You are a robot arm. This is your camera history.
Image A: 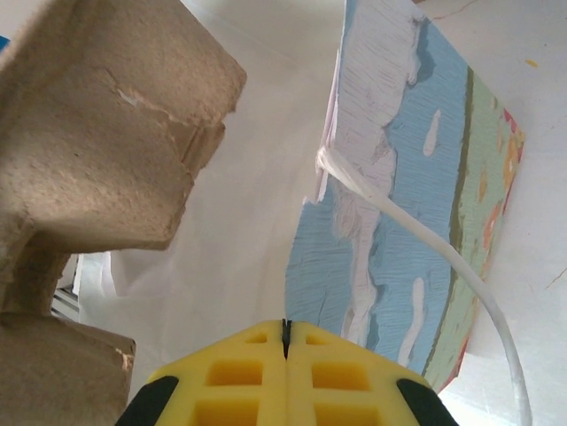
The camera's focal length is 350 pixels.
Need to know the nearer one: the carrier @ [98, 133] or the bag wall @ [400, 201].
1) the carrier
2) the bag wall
1
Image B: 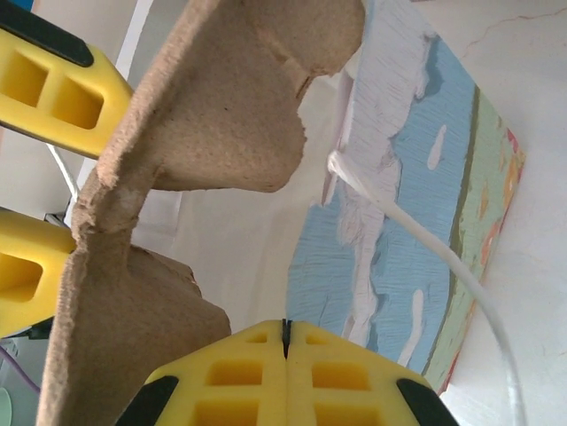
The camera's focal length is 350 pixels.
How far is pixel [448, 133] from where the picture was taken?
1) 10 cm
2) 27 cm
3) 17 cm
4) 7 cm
3
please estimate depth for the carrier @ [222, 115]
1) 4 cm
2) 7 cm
2
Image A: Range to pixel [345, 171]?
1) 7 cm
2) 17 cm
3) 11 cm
3
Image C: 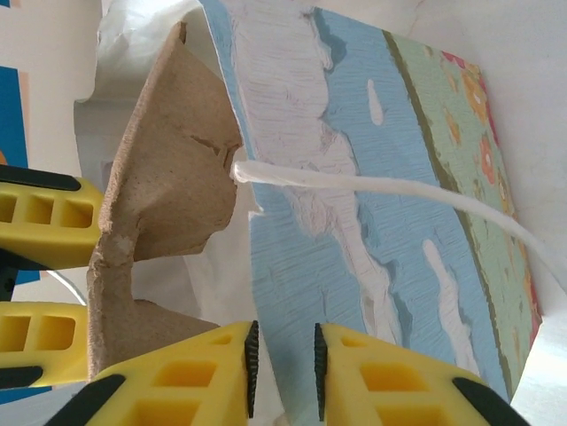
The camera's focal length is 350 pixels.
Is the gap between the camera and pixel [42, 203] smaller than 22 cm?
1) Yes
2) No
1
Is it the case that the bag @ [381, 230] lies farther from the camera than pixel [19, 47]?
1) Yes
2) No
2
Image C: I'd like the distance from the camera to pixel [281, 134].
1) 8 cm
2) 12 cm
2
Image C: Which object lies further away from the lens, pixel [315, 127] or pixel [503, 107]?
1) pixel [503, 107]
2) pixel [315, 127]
1
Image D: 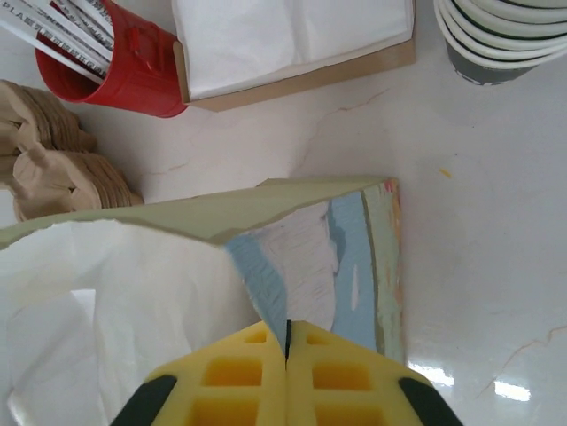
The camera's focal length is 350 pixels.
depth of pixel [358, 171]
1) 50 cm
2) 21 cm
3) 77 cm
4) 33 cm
4
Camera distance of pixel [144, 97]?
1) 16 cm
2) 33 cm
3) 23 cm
2
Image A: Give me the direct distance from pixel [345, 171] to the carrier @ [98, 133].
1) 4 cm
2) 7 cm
2
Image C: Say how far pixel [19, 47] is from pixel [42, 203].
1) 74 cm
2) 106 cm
1
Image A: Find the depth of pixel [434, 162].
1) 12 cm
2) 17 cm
2
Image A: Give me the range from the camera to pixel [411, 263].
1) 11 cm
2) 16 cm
2
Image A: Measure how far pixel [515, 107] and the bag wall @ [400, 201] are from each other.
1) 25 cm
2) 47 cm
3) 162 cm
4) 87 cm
1
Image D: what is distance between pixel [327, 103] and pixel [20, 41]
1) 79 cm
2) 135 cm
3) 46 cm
3
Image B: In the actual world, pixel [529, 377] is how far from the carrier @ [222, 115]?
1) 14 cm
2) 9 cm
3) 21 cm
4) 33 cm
4
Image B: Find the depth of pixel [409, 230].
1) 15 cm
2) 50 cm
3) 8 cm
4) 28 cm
1
